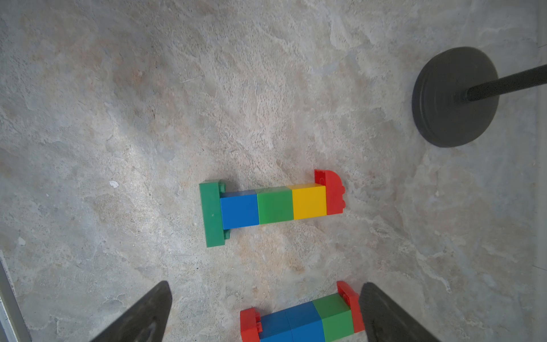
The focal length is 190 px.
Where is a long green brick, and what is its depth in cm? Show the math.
Pixel: (211, 188)
Endpoints: (211, 180), (219, 245)
Size in pixels = √((219 − 211)² + (245 − 180)²) = 65 px
True size ≈ 6.4 cm
Distance = focal length × true size / size in pixels = 190 × 6.4 / 65 = 18.7 cm
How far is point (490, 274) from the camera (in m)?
0.299
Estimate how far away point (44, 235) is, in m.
0.207
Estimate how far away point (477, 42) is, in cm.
25.3
